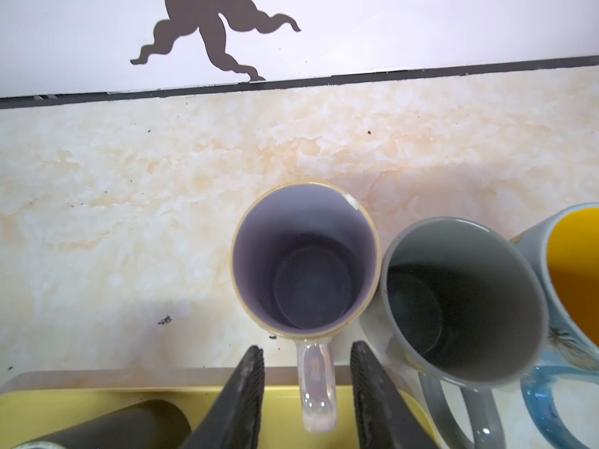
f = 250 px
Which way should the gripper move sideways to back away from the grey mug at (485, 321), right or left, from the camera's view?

left

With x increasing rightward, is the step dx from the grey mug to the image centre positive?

no

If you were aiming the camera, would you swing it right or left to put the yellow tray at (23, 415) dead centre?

left

